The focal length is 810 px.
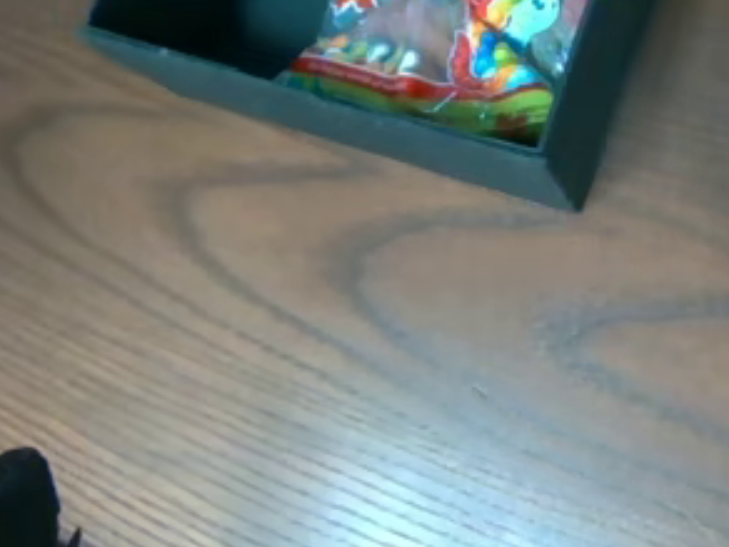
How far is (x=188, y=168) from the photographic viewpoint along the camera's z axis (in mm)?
393

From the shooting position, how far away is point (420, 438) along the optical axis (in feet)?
1.089

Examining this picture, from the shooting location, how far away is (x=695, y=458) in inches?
11.47

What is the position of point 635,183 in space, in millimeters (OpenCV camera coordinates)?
(108, -36, 312)

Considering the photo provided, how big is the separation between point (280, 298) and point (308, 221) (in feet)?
0.119

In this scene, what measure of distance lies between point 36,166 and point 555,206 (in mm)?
270

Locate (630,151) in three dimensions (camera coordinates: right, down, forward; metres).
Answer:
(0.107, -0.049, 0.315)

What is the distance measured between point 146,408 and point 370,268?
0.406ft

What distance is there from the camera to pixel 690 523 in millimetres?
289

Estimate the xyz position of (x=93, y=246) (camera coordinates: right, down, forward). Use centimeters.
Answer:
(-13.1, -1.4, 40.8)

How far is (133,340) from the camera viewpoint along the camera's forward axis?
0.391 meters

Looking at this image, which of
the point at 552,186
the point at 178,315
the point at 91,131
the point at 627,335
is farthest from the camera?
the point at 91,131

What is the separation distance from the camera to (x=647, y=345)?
0.303 metres

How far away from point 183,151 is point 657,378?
9.46 inches

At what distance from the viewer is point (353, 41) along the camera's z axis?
34.3 centimetres

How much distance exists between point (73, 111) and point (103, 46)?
109mm

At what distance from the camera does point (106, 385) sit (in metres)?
0.393

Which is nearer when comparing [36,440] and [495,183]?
[495,183]

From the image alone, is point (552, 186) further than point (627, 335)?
No

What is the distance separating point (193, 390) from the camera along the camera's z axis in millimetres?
375

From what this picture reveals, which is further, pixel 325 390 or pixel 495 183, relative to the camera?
pixel 325 390

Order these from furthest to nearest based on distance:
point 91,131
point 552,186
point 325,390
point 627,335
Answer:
point 91,131
point 325,390
point 627,335
point 552,186

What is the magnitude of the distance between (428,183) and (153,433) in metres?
0.167
